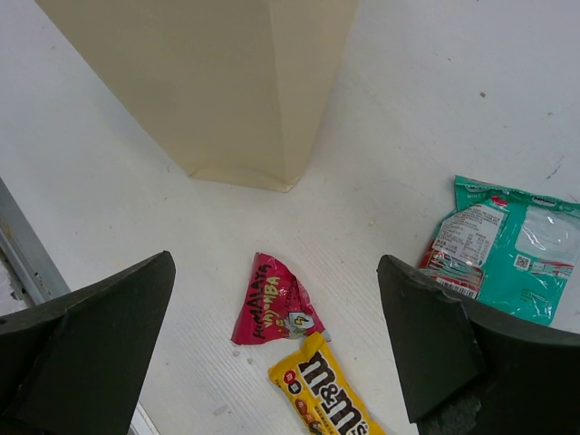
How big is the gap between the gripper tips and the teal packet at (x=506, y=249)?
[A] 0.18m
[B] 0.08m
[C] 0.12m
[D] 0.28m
D
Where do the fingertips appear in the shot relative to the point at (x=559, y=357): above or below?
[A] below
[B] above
B
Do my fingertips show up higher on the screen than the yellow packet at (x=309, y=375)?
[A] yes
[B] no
A
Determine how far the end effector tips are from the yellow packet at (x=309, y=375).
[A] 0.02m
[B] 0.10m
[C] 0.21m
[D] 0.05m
C
